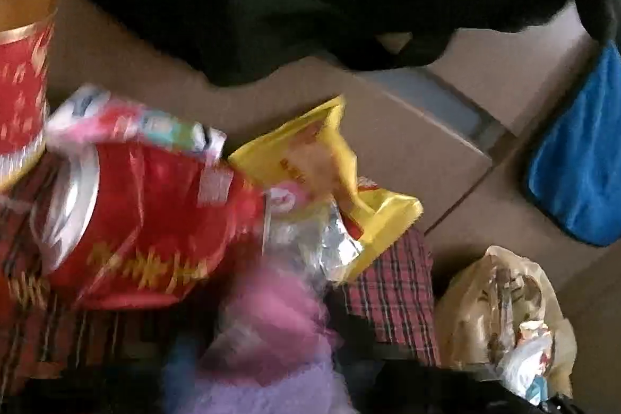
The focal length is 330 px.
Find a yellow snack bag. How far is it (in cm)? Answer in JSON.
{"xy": [305, 158], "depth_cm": 19.0}
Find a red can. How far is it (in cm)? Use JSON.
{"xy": [140, 221], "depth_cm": 12.8}
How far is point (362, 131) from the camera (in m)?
0.216
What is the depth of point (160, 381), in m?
0.064
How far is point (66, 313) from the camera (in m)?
0.129
